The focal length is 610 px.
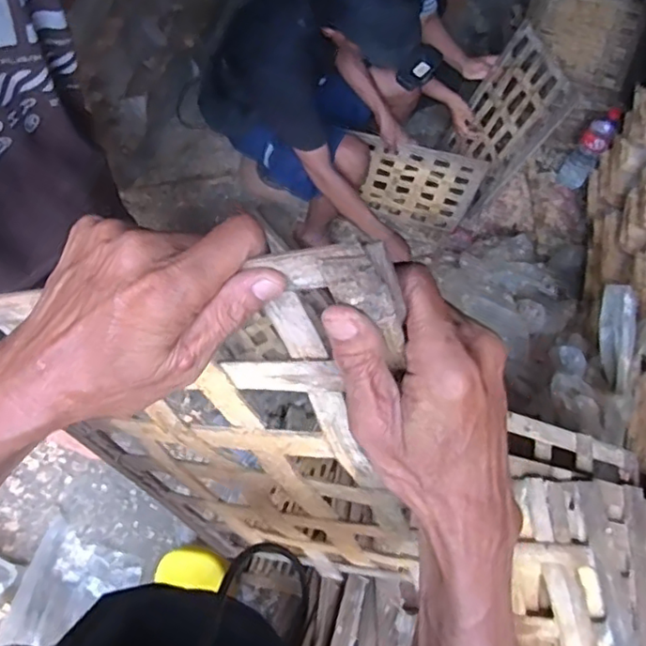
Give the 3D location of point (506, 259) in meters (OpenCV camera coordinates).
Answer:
(0.511, -0.184, 1.765)

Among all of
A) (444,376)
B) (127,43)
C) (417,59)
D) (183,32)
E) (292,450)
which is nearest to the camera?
(444,376)

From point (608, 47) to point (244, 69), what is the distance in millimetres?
1313

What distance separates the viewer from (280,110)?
4.896 feet

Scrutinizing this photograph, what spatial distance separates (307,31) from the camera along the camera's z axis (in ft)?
4.218

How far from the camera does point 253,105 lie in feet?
4.901

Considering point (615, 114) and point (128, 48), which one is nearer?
point (128, 48)

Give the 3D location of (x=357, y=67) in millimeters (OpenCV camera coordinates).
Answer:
(87, -666, 1546)

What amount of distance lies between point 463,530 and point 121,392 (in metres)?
0.181

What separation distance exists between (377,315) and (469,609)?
166 millimetres

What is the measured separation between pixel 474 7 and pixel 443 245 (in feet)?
3.142

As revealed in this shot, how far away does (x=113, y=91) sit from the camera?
63.15 inches

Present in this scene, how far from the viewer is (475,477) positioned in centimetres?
31.2

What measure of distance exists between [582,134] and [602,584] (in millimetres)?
1531

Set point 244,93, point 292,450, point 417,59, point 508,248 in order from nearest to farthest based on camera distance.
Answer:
point 292,450 → point 417,59 → point 244,93 → point 508,248

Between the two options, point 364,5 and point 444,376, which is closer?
point 444,376

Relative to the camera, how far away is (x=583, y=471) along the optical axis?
987 mm

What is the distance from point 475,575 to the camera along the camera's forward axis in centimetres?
32.7

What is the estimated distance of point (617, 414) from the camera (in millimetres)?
1222

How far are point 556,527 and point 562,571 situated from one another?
0.186 ft

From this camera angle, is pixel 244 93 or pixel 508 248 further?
pixel 508 248

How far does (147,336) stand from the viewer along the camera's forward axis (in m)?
0.267

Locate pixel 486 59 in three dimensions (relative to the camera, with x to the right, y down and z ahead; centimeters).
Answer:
(49.5, -80.6, 185.6)
